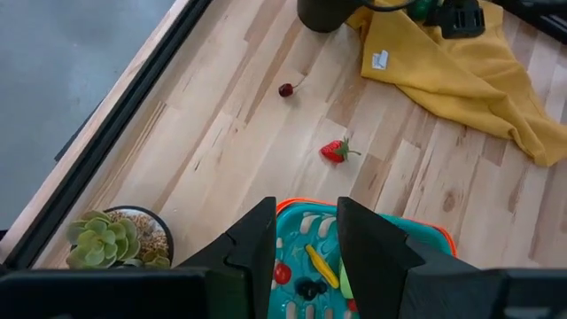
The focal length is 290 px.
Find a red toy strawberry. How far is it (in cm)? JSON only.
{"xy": [335, 151], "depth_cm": 40.0}
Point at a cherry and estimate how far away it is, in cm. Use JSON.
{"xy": [282, 271], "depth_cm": 36.7}
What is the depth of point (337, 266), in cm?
39.5
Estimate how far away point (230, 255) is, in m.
0.06
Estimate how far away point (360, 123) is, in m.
0.45
